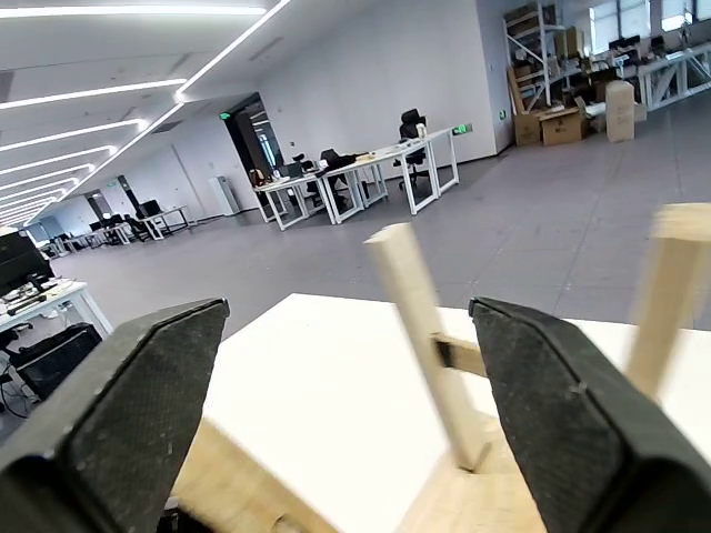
the spot at (274, 330) depth (from camera): 26.4 in.
the spot at (402, 486) depth (from camera): 12.3 in.
closest to lens, the spot at (261, 341) or the spot at (283, 399): The spot at (283, 399).
depth reading for the spot at (137, 345): 2.5 in.
the spot at (547, 500) observed depth: 2.6 in.
